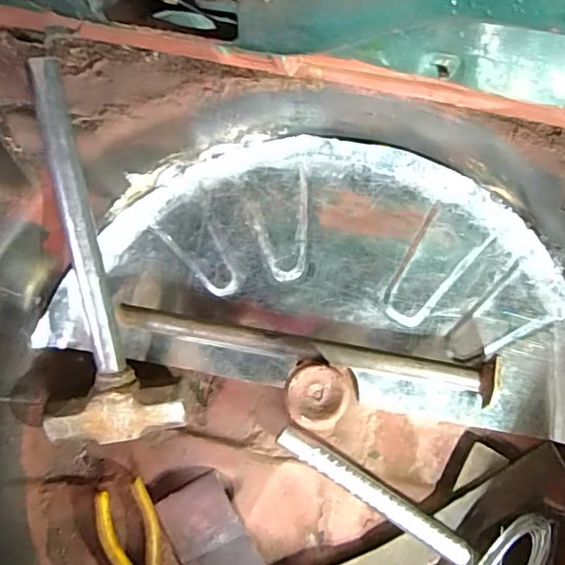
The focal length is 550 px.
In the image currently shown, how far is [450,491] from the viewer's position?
1.671ft

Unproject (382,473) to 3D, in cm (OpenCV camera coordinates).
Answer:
(9.7, 18.2, 51.3)

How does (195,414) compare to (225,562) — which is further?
(195,414)

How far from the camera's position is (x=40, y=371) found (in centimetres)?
56.9

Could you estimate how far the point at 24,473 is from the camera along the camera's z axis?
21.68 inches

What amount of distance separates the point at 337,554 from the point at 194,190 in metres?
0.393

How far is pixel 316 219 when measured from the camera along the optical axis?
0.577 meters

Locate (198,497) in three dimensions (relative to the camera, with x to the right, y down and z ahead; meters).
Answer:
(-0.079, 0.206, 0.525)

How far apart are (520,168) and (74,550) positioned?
54.9cm

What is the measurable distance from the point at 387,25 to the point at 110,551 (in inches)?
19.45

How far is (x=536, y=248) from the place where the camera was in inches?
20.97

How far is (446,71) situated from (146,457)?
0.448 meters

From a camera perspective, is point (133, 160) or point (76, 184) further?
point (133, 160)

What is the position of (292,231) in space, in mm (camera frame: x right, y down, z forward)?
(12, -53, 576)

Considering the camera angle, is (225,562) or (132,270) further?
(132,270)

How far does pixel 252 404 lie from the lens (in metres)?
0.536

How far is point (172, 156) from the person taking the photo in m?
0.563

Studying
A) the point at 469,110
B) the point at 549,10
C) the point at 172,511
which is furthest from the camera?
the point at 172,511

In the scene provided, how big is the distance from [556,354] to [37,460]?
52.7cm

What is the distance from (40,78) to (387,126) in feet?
1.002

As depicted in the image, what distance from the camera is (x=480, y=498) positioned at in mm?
506

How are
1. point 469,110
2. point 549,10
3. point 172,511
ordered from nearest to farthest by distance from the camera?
point 549,10 < point 469,110 < point 172,511

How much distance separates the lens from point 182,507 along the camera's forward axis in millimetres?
529
